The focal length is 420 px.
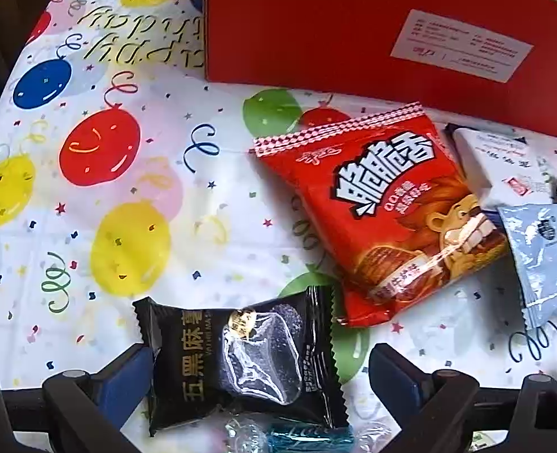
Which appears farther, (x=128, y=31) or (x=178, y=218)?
(x=128, y=31)

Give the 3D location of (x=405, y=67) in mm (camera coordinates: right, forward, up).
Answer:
(73, 223, 92)

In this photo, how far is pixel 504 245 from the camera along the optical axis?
7.03 inches

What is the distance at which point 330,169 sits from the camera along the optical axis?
0.638 feet

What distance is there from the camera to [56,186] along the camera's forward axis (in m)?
0.20

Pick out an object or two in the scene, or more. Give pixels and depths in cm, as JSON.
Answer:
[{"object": "red cardboard box", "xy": [379, 26], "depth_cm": 19.7}, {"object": "pale blue packet", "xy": [554, 257], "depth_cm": 18.0}, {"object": "white packet", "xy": [500, 161], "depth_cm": 22.2}, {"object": "black snack packet", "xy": [244, 359], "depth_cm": 14.4}, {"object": "red chip bag", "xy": [385, 207], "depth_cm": 18.2}, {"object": "blue candy", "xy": [308, 438], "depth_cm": 14.7}]

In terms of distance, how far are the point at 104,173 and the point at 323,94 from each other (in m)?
0.13

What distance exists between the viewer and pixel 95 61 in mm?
241

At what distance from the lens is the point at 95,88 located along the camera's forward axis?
230 mm

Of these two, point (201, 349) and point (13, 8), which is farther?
point (13, 8)

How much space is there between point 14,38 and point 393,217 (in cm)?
51.3

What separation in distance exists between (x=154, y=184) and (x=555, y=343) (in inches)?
9.13

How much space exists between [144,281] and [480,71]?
218 mm

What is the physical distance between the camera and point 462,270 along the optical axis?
0.561 feet

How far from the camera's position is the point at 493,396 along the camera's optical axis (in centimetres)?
9.1

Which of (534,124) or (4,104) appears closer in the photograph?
(4,104)

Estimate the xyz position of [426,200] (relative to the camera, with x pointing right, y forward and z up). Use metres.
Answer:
(0.067, 0.182, 0.012)

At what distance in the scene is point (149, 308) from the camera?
0.521 ft
